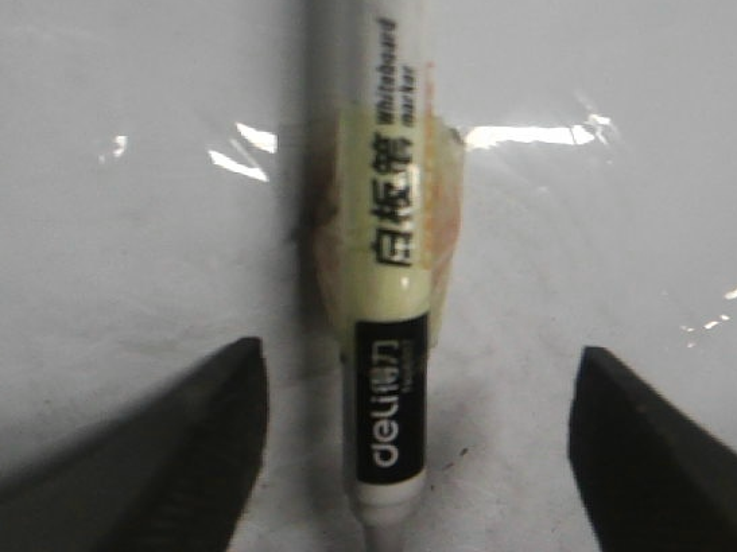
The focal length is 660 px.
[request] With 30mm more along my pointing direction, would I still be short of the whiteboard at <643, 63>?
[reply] Yes.
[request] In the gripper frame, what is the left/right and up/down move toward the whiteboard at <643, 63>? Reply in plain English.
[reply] Correction is 50mm to the right and 49mm up.
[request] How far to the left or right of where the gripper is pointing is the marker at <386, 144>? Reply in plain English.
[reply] Around 5mm to the left.
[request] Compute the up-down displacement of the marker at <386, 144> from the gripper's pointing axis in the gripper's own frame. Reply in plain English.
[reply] Offset is 44mm up.
